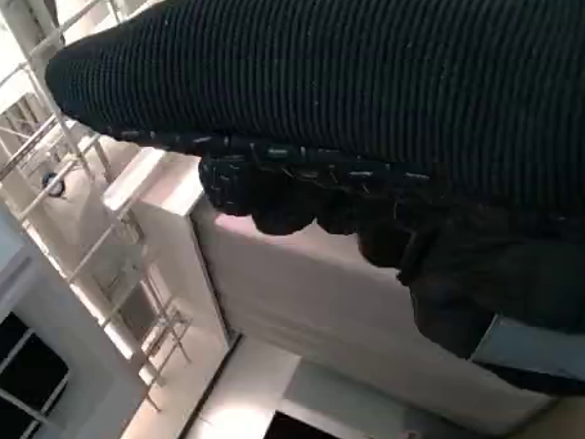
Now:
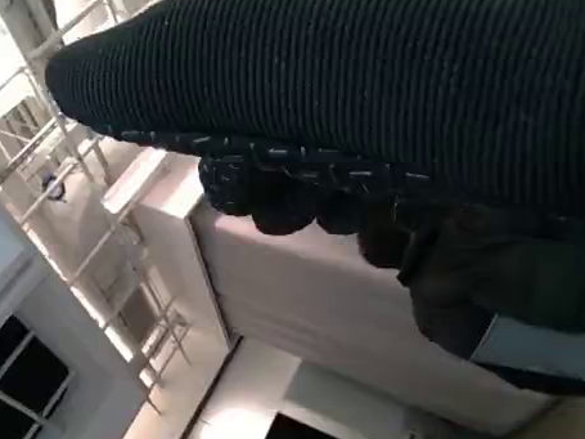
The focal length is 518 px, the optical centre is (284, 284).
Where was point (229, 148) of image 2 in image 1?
on the gripper
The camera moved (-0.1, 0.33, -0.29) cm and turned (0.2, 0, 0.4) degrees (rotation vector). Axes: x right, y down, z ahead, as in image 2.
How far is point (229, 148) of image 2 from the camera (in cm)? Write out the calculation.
Match in image 1: it moves with the camera, so can't triangulate
Estimated depth ≈ 7.3 cm
